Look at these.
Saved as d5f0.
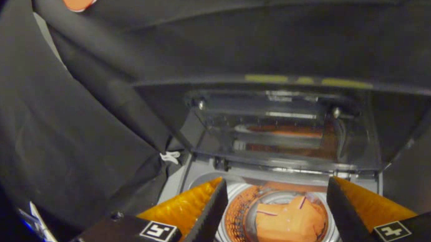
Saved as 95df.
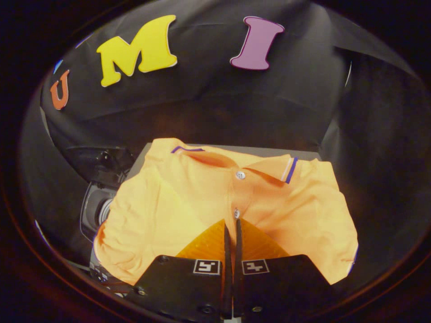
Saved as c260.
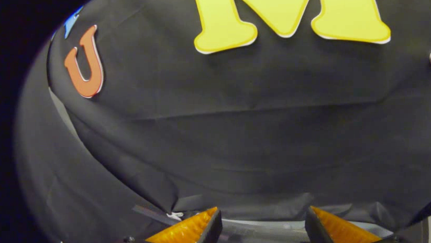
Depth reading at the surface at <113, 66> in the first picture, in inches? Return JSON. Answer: {"answer_in": 30.8}
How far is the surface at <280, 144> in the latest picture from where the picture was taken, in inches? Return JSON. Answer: {"answer_in": 17.0}
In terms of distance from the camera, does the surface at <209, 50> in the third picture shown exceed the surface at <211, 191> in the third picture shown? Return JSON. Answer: {"answer": false}
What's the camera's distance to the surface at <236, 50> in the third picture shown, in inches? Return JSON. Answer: {"answer_in": 12.2}
